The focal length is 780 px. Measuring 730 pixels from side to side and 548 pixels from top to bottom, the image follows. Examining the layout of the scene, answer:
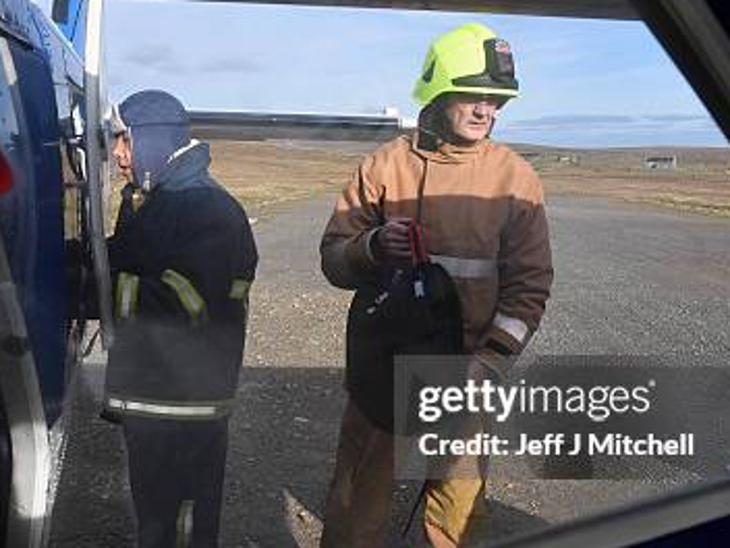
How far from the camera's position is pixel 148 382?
2.09m

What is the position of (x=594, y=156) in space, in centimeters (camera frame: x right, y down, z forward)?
(36, -19, 130)

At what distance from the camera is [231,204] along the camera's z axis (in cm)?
209

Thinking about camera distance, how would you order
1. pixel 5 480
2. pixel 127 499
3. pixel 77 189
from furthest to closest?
1. pixel 77 189
2. pixel 127 499
3. pixel 5 480

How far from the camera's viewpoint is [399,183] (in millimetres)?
2024

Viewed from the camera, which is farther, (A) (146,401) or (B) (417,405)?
(A) (146,401)

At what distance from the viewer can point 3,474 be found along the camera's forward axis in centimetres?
164

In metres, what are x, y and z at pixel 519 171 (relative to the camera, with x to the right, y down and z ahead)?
(0.34, -0.23, 1.77)

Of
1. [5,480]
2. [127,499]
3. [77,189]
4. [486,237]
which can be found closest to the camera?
[5,480]

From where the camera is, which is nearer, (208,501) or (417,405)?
(417,405)

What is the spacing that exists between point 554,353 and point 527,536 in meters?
0.78

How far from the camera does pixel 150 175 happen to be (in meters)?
2.09

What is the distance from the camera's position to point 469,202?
6.44 ft

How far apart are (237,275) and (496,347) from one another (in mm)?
761

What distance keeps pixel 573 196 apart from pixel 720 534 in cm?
82

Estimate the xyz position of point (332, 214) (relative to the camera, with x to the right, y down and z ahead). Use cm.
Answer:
(-8, -15, 195)

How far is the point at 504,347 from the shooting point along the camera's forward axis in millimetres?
1823

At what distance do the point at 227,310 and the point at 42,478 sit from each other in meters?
0.66

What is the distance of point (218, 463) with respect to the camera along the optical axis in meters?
2.10

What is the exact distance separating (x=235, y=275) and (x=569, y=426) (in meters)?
1.09

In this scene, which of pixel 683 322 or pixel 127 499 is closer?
pixel 683 322

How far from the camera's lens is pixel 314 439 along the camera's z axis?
196 cm

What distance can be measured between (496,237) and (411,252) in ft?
0.72
